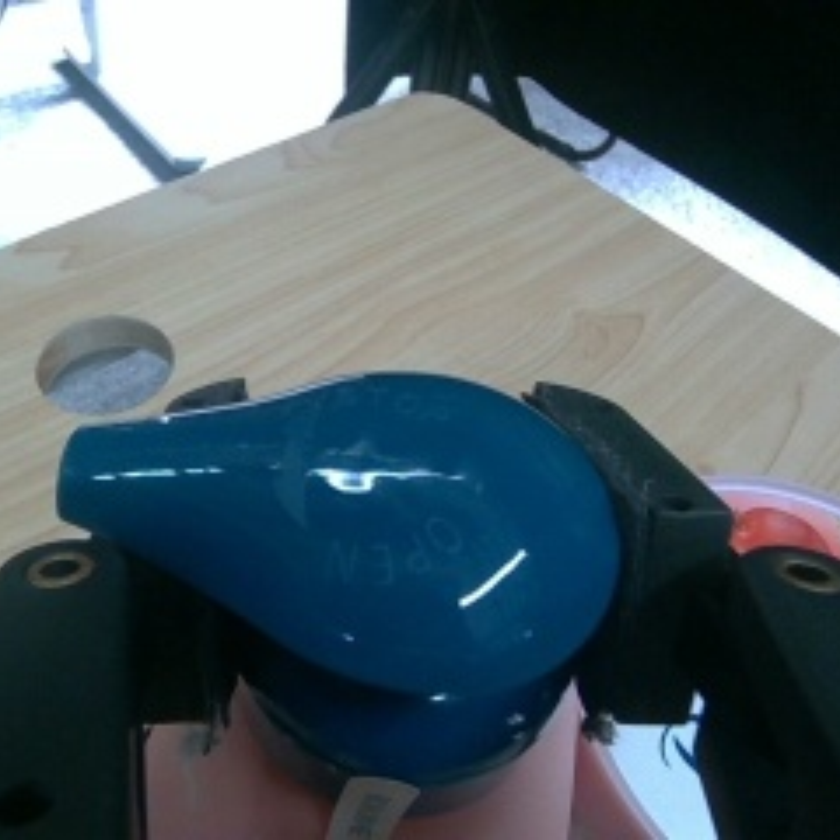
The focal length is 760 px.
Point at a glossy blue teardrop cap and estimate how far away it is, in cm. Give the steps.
Location: (372, 505)
Endpoints: (96, 535), (614, 535)
Size in the image = 614 - 96 = 518 px
Actual size ≈ 5.1 cm
Distance = focal length * actual size / size in the image = 760 * 5.1 / 518 = 7.5 cm
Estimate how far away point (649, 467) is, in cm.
8.2
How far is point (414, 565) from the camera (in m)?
0.068
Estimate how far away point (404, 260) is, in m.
0.327
